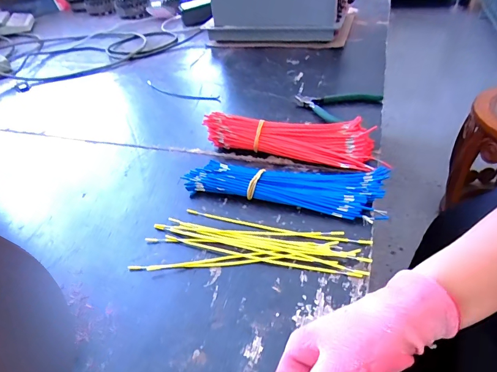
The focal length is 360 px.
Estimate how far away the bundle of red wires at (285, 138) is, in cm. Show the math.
Edges: (203, 124), (374, 144)
True span ≈ 26.0 cm
Span in pixels = √((374 − 203)² + (144 − 124)²) = 172 px
Distance from the camera = focal length × true span ÷ span in pixels = 360 × 26.0 ÷ 172 = 54.4 cm
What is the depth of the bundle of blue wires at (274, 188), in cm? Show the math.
Edges: (183, 185), (384, 192)
True span ≈ 26.9 cm
Span in pixels = √((384 − 183)² + (192 − 185)²) = 201 px
Distance from the camera = focal length × true span ÷ span in pixels = 360 × 26.9 ÷ 201 = 48.2 cm
